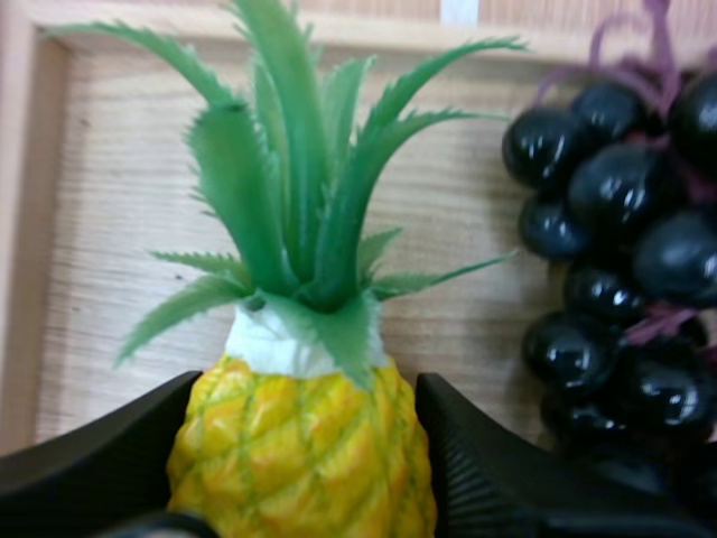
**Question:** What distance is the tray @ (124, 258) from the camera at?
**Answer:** 13.6 cm

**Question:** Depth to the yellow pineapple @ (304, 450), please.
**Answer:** 7.7 cm

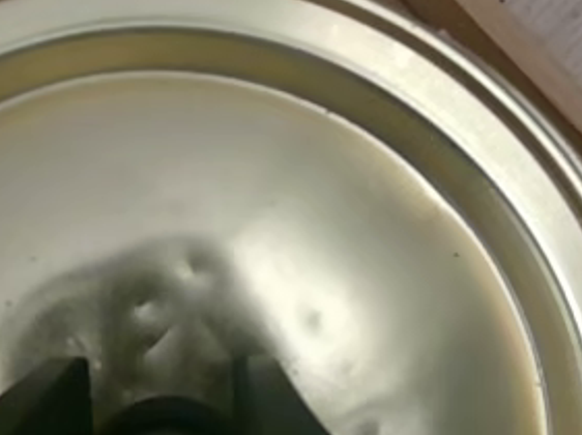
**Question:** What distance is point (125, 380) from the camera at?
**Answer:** 13.8 cm

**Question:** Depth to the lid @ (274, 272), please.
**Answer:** 14.0 cm

